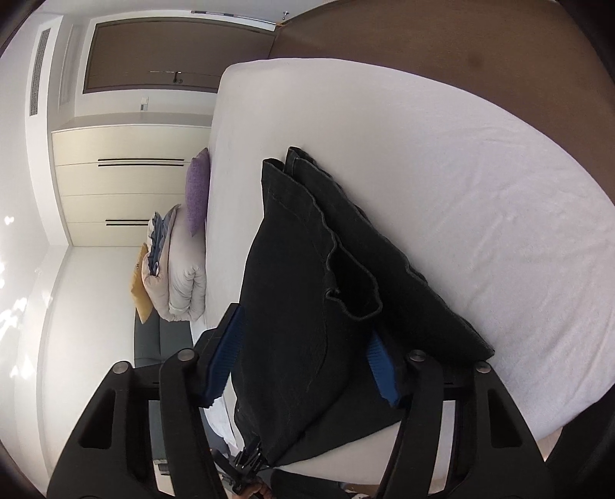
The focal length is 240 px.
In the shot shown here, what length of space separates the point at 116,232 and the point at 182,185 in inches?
43.32

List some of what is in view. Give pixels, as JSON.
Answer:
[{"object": "brown door", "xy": [180, 53]}, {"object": "jeans", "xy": [307, 307]}]

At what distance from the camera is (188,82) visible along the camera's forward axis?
6.116ft

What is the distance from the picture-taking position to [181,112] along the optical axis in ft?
6.775

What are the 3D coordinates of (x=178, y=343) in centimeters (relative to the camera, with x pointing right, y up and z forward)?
(-106.0, -78.9, 170.5)

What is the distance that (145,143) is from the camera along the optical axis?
1743 millimetres

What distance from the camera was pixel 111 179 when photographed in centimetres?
180.6

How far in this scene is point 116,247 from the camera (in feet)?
7.806

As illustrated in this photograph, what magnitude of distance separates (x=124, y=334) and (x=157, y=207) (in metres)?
1.391

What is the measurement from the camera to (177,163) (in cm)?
203.0

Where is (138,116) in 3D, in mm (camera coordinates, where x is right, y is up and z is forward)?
(-1690, 1369, 1725)

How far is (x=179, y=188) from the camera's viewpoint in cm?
223.2

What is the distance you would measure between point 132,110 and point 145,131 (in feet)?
2.048

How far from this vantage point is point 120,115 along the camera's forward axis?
1.661 metres
